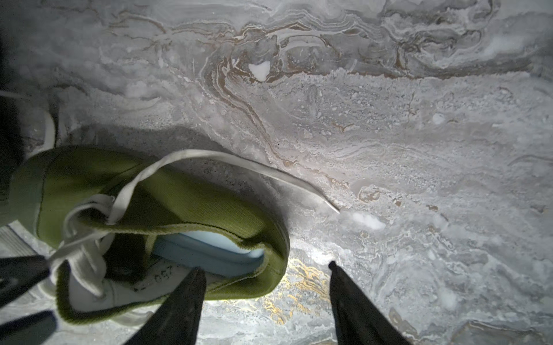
> Compute the lateral displacement of the olive canvas shoe at x=179, y=203 from the center of the fingertips. Use meters. Count left as positive.
+0.073
> Let me know the depth of the olive canvas shoe at x=179, y=203. Use meters.
0.158
